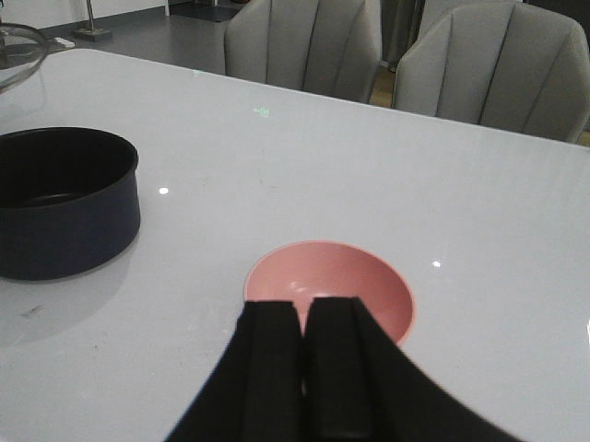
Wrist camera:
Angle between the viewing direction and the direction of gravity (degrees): 56°
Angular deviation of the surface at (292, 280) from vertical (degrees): 32°
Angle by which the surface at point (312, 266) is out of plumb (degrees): 18°
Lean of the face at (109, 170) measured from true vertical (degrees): 4°
